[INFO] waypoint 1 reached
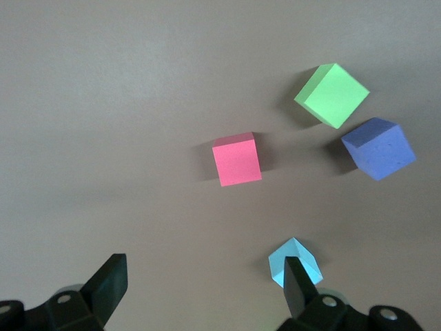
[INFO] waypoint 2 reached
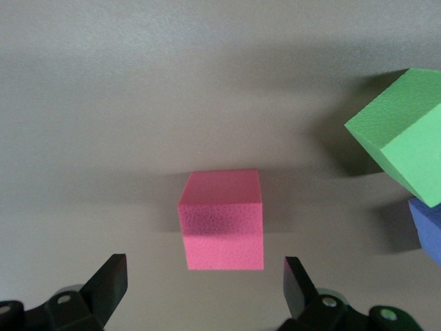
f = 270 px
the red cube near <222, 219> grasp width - 60 millimetres.
